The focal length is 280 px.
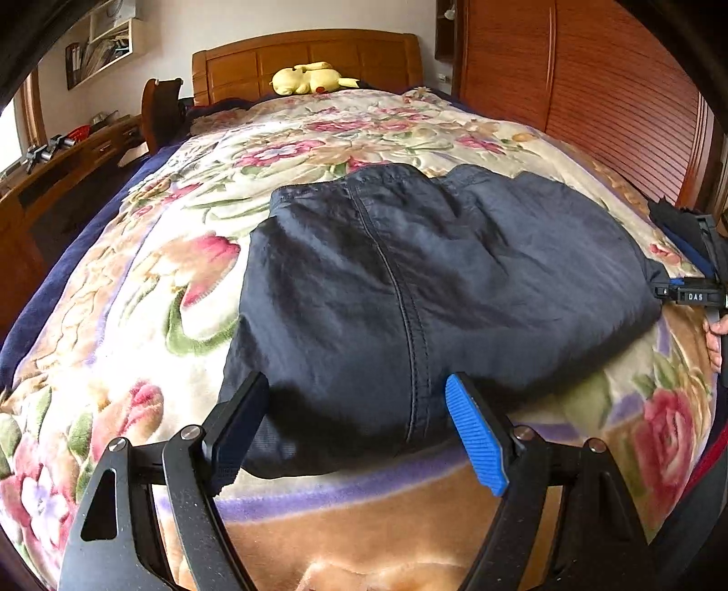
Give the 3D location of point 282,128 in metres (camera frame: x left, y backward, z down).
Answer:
(0.246, -0.776, -0.593)

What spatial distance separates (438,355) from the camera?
0.414ft

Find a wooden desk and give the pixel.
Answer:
(64, 159)

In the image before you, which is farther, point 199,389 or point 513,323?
point 199,389

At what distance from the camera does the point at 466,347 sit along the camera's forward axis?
0.429ft

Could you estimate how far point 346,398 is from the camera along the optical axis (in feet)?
0.375

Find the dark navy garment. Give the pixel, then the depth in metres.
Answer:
(410, 282), 0.166 metres

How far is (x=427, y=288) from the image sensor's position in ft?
0.537

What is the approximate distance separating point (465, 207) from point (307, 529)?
310 millimetres

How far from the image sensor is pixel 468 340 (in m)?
0.132

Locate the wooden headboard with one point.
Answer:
(255, 64)

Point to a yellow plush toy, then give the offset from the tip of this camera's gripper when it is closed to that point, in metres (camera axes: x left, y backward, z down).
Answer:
(310, 77), offset (0.247, -0.981, -1.256)

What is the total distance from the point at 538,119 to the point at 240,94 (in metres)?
1.547

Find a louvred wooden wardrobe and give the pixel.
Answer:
(614,100)

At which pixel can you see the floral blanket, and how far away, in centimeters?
(150, 282), 25.5 centimeters

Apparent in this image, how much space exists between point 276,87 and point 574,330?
64.73 inches

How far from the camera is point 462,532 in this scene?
0.101 metres

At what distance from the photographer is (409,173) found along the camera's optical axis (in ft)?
1.047

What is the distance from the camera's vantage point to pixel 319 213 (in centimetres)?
23.9

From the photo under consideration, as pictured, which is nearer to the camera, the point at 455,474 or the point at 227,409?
the point at 227,409

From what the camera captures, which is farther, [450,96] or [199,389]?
[450,96]

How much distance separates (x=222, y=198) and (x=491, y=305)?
41.1 centimetres

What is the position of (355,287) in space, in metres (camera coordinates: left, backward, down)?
(0.001, -0.157, -0.011)
